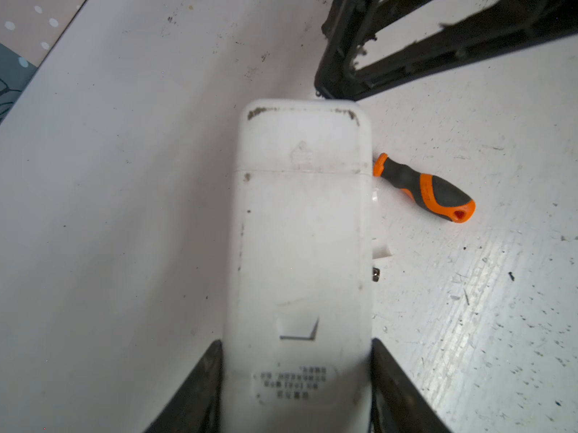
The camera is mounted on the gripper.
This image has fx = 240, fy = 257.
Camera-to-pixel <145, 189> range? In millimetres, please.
242 mm
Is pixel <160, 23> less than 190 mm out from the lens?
No
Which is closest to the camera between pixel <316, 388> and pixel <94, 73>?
Pixel <316, 388>
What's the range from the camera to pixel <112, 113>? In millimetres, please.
264 mm
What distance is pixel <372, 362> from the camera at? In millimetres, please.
85 mm
